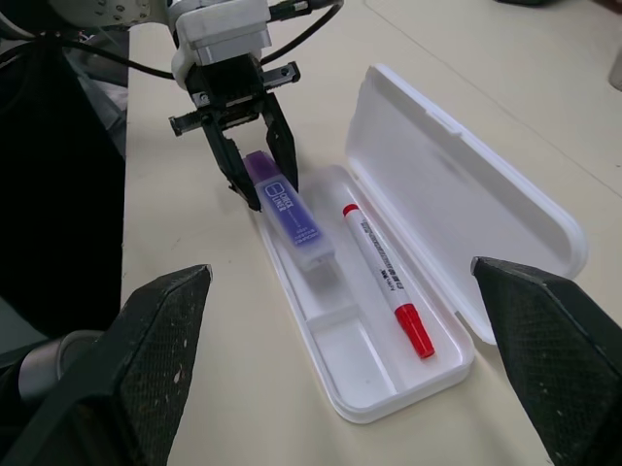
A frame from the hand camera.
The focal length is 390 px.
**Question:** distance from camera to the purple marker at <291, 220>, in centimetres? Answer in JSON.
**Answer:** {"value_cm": 25}

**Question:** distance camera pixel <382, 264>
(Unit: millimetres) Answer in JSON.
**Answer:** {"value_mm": 262}

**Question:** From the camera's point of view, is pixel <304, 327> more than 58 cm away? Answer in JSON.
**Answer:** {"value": false}

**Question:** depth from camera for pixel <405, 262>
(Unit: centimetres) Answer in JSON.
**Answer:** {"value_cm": 26}

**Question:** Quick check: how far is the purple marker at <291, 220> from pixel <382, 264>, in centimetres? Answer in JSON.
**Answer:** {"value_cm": 7}

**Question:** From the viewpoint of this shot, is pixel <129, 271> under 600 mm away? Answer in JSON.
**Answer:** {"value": true}

